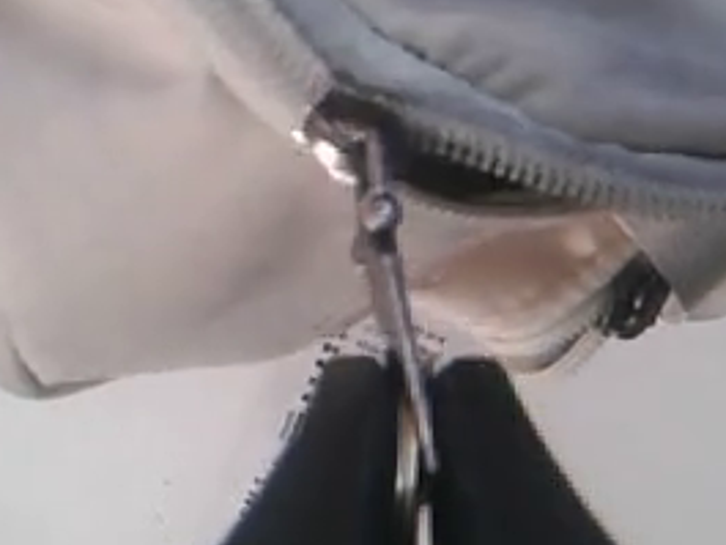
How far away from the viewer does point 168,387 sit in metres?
0.367

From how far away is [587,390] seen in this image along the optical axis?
0.372 metres

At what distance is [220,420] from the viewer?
368mm

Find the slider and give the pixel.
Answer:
[341,132]

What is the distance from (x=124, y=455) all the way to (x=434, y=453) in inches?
11.05

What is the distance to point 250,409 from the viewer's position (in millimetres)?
366

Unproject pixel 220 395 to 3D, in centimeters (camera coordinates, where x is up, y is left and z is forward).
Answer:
(-3.2, 3.8, 36.6)

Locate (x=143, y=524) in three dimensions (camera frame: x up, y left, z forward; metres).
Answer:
(-0.066, 0.059, 0.376)

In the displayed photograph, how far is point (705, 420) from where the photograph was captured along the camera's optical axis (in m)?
0.373

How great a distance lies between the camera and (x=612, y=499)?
0.380 meters

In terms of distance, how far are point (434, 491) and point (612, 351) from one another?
276 millimetres

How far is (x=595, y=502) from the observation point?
14.96 inches

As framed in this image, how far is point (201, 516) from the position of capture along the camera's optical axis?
1.232 feet
